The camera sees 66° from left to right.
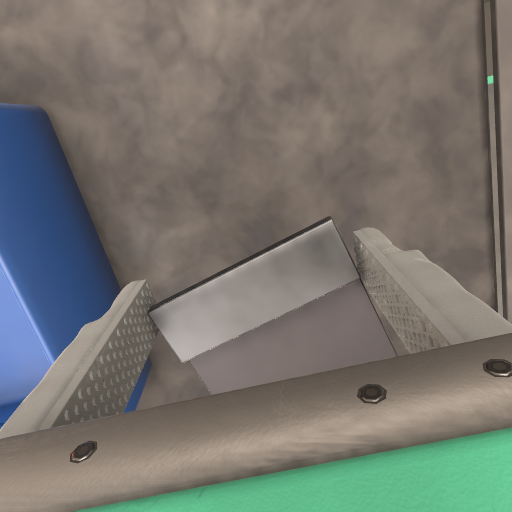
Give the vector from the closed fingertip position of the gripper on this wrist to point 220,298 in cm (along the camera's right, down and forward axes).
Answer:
(-1.4, 0.8, -1.4)

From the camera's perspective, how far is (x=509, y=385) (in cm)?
6.0

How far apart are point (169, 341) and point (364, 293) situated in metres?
0.090

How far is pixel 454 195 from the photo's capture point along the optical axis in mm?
348

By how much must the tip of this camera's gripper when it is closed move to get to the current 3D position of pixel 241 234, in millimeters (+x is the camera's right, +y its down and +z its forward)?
(-12, -30, 171)

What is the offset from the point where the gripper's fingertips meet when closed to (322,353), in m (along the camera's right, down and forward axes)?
(0.033, 0.036, 0.004)

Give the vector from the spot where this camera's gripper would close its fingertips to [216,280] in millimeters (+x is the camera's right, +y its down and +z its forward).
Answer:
(-16, 0, -17)

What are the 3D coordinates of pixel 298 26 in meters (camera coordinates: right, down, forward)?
(0.032, -0.175, 0.303)

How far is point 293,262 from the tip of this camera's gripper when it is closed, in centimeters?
2.7

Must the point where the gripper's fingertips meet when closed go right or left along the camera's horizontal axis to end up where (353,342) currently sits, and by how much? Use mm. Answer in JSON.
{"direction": "right", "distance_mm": 47}

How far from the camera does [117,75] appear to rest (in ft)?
1.024

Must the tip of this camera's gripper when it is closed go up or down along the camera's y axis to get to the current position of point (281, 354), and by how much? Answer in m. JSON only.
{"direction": "down", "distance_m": 0.036}

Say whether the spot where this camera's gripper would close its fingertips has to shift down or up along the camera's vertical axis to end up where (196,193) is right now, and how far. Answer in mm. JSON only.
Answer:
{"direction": "up", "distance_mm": 65}

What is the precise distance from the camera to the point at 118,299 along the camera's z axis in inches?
6.57

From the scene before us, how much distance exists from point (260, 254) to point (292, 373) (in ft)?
0.215

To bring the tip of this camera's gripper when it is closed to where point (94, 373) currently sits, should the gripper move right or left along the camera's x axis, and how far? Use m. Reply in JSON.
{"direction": "left", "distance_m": 0.048}

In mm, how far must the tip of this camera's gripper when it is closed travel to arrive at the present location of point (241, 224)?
173

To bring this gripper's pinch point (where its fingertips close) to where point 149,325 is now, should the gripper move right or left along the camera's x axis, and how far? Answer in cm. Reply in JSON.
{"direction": "left", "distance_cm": 4.6}

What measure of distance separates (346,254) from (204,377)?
0.091 metres

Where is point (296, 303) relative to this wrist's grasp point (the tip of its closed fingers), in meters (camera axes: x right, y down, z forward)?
(0.019, 0.010, -0.013)
